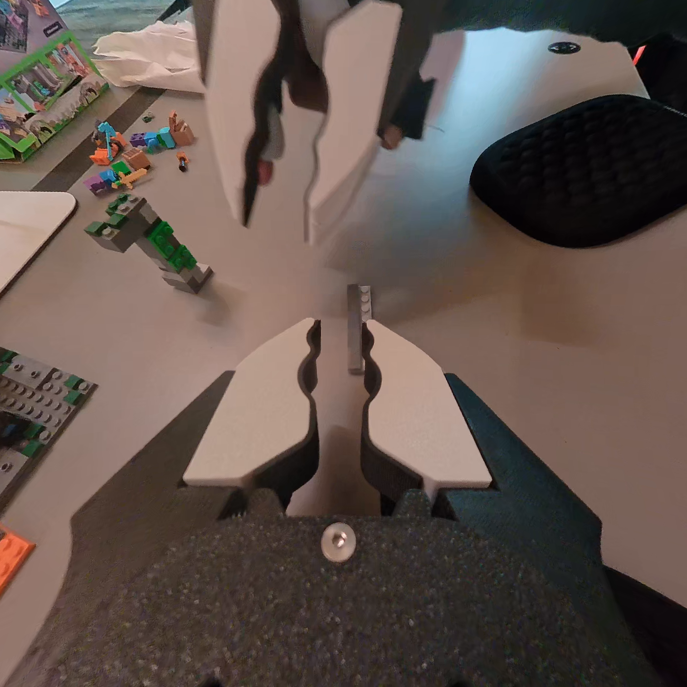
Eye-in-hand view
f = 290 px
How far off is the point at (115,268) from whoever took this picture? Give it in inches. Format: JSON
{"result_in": 9.5}
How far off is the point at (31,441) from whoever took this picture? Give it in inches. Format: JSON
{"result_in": 6.7}
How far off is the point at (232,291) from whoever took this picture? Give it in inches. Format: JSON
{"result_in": 8.6}
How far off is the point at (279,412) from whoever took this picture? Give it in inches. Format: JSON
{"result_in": 3.1}
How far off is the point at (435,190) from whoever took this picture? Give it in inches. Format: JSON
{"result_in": 9.8}
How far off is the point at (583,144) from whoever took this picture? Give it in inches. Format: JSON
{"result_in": 9.0}
